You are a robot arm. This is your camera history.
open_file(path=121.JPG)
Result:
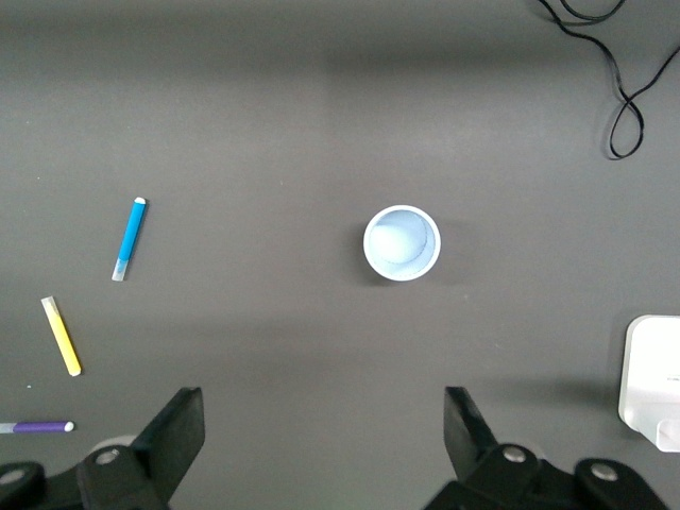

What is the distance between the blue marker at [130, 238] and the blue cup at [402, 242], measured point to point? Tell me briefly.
About 403 millimetres, straight-line.
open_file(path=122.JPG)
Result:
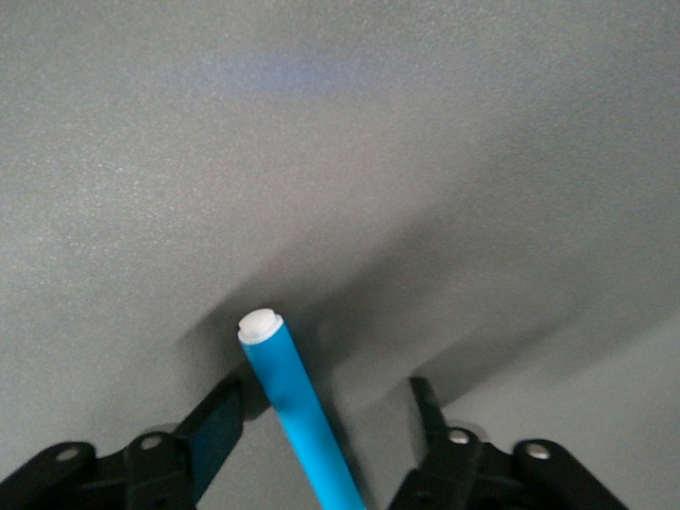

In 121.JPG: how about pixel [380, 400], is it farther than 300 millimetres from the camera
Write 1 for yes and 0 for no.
1
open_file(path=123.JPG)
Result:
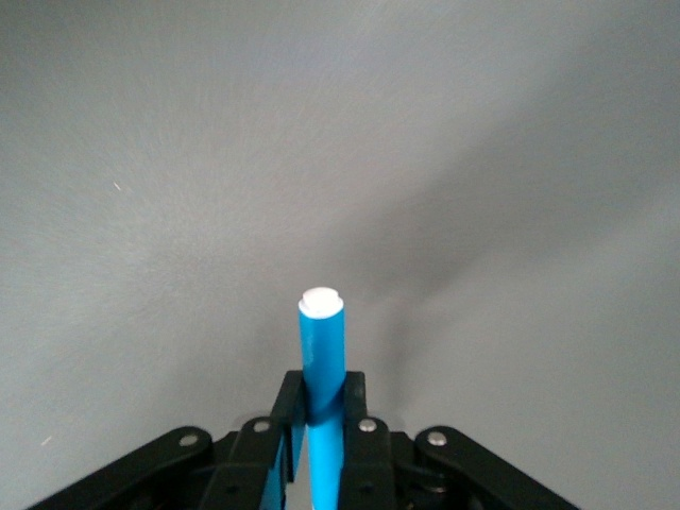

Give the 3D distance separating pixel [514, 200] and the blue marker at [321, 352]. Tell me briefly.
It's about 142 millimetres.
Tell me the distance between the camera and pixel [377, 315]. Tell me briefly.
Around 234 millimetres.
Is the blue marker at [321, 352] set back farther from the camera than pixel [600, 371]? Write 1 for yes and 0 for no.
0
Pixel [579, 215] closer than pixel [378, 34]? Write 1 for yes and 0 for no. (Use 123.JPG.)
0
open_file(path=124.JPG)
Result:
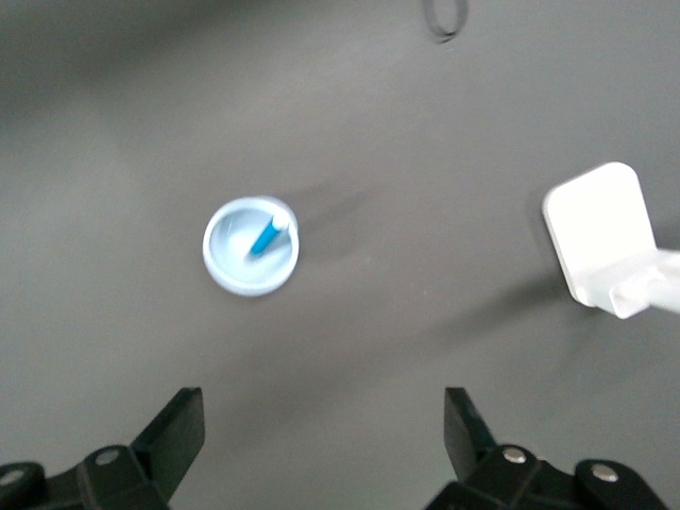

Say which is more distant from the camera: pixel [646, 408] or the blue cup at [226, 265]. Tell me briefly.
That would be pixel [646, 408].
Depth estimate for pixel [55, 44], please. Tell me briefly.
The depth is 436 millimetres.
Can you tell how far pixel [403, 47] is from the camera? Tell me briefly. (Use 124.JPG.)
466 millimetres or so.
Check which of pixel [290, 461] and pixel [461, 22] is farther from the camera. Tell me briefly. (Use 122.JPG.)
Pixel [290, 461], by depth.
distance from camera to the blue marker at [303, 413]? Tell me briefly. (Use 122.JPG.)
135 millimetres.
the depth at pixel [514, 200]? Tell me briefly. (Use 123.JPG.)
Maybe 220 millimetres.
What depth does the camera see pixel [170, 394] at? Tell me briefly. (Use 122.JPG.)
Looks like 144 millimetres.
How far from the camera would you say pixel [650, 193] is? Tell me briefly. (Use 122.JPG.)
About 132 millimetres from the camera.
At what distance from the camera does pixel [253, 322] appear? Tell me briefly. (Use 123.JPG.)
That's 230 millimetres.
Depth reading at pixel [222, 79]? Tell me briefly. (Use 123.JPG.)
The depth is 192 millimetres.
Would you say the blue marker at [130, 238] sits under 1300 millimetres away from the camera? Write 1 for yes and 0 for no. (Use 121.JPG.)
1
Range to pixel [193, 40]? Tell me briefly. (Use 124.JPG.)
Maybe 446 millimetres.
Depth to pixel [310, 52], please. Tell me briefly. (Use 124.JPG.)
About 459 millimetres.
